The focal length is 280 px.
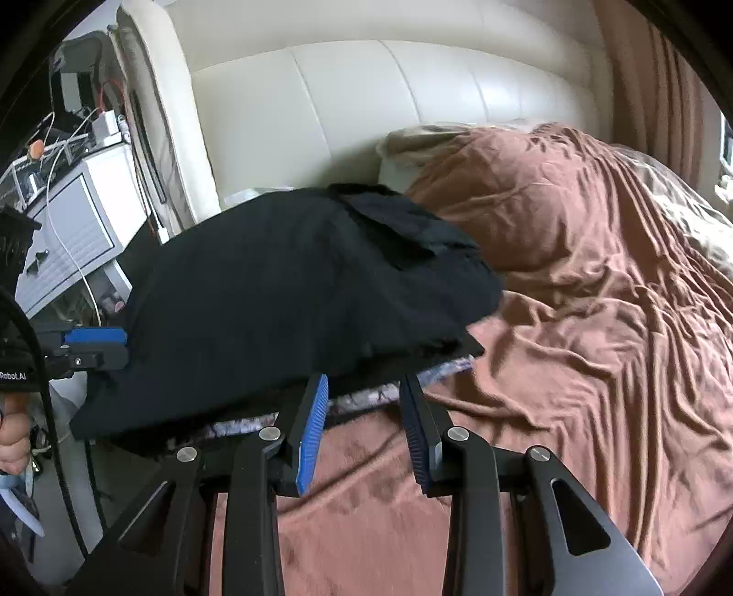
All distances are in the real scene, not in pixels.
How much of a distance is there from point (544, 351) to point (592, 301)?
142 mm

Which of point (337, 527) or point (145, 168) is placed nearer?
point (337, 527)

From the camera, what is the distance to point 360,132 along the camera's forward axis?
579mm

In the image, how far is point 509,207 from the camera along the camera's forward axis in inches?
14.86

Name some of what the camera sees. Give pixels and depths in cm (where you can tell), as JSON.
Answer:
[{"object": "white cabinet", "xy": [69, 229]}, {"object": "rumpled brown blanket", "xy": [573, 284], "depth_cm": 35.8}]

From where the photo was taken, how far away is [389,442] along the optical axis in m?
0.27

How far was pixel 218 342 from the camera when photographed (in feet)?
0.58

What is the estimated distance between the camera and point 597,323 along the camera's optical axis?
12.80 inches

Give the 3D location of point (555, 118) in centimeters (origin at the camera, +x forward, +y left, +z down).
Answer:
(59.8, -59.9, -60.5)

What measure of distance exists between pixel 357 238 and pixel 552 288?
32.1 centimetres

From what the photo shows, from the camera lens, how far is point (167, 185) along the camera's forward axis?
462mm

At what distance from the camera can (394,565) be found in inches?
7.08

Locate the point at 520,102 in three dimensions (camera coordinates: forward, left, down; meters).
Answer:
(0.562, -0.443, -0.586)

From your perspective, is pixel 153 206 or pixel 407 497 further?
pixel 153 206

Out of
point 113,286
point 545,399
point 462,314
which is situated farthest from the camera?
point 113,286

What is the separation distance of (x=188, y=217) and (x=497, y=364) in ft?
2.01

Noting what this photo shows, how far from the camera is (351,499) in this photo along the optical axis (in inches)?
8.91

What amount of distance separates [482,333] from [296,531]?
0.31 m
